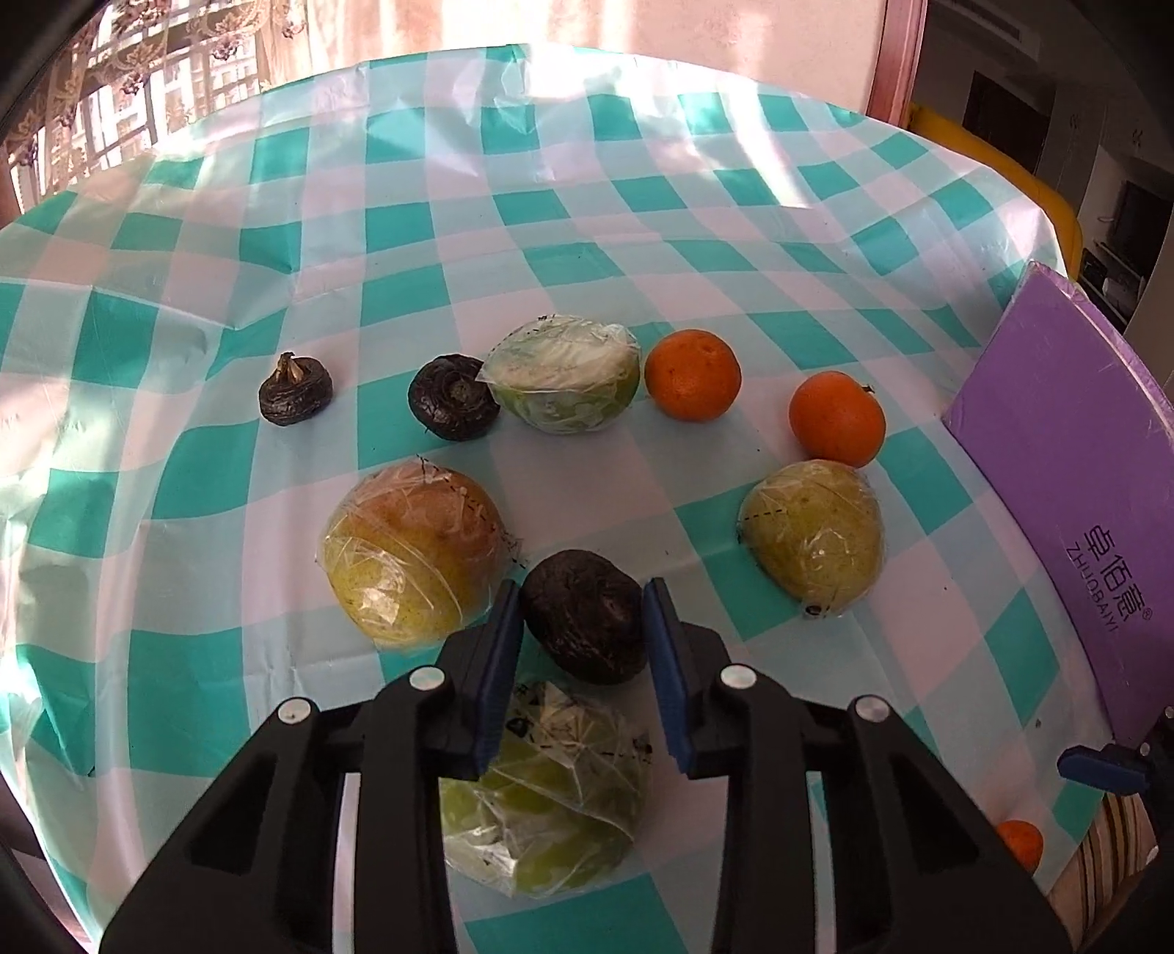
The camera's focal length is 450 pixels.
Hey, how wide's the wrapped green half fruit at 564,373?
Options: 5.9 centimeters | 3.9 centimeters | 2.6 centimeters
5.9 centimeters
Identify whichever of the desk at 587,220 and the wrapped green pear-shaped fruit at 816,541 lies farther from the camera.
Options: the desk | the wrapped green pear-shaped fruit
the desk
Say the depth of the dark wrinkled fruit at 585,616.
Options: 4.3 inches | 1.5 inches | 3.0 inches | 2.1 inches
4.3 inches
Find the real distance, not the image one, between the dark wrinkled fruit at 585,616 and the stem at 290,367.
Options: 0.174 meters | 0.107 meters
0.174 meters
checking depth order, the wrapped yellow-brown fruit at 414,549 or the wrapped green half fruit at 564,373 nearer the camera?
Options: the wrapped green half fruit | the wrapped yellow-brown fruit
the wrapped yellow-brown fruit
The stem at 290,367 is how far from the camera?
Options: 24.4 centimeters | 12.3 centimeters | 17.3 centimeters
17.3 centimeters
